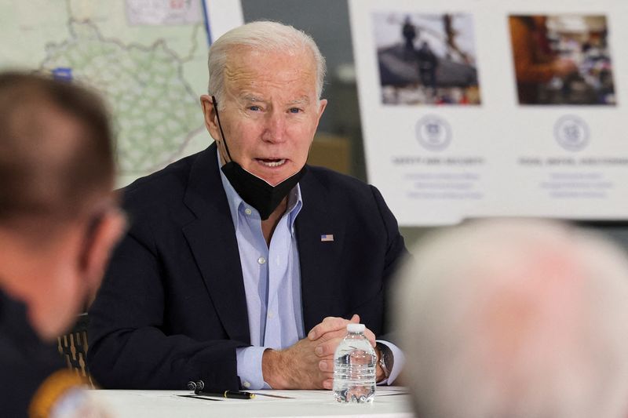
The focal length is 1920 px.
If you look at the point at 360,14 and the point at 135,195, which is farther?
the point at 360,14

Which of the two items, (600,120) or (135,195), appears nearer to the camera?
(135,195)

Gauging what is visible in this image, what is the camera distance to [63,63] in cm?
834

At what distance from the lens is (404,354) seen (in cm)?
118

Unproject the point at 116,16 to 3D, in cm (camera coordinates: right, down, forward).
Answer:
(-88, -86, 859)

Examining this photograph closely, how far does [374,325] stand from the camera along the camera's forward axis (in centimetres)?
519

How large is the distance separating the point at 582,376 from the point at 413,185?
26.8ft

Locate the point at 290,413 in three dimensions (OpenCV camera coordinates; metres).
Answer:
(-0.04, 0.35, 3.33)

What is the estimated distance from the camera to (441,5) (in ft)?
30.5

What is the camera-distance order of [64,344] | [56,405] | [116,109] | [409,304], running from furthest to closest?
[116,109], [64,344], [56,405], [409,304]

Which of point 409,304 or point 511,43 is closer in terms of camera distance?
point 409,304

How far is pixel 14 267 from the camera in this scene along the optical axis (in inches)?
53.0

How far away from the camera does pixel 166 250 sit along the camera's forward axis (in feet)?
16.4

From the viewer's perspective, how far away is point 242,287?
5023mm

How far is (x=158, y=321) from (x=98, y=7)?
12.6 ft

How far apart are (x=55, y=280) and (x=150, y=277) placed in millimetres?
3561

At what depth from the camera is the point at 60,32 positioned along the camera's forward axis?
8383mm

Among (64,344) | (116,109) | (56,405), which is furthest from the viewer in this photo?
(116,109)

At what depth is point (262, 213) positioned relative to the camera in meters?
5.18

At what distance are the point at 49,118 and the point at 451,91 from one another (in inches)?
321

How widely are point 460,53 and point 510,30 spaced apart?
1.01 feet

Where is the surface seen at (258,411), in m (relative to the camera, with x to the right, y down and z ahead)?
(-0.10, 0.36, 3.41)

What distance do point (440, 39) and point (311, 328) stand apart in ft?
14.3
